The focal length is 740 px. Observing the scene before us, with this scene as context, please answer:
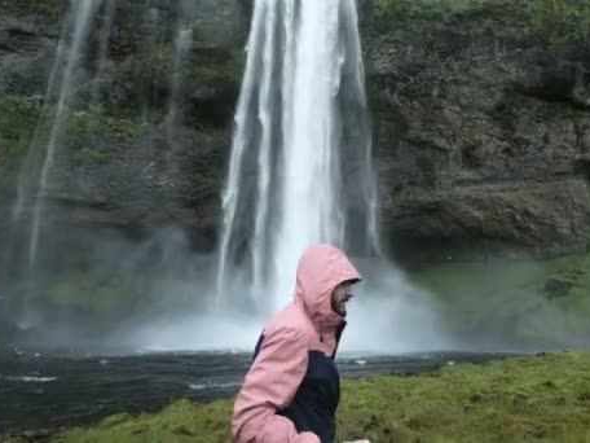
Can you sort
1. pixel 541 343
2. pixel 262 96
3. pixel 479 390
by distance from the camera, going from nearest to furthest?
pixel 479 390, pixel 541 343, pixel 262 96

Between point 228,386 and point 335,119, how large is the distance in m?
18.9

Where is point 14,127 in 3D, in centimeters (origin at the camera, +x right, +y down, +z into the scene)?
(-1220, -409, 3233)

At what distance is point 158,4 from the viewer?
32.5 metres

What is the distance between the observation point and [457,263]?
33987 mm

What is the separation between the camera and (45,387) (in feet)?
48.7

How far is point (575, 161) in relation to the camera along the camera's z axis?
33.2 metres

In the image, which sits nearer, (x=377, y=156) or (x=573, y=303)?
(x=573, y=303)

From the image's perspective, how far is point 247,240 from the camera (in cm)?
3260

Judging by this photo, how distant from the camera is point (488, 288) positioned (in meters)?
31.5

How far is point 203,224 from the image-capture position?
3351cm

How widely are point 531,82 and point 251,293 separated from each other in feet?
50.3

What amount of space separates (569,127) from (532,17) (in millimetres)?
5200

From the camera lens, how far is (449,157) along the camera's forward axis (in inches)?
1304

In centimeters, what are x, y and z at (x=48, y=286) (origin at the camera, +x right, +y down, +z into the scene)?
(-1077, 286, 3243)

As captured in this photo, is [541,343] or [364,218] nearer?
[541,343]

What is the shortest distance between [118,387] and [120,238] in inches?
746

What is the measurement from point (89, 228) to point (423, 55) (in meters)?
16.4

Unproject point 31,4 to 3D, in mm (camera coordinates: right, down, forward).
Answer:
(-11360, -9351, 32020)

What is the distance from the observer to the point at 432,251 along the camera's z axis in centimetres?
3468

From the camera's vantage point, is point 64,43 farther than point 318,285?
Yes

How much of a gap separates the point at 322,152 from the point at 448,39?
24.6 ft

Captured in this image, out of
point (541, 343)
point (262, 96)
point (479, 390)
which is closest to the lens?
point (479, 390)
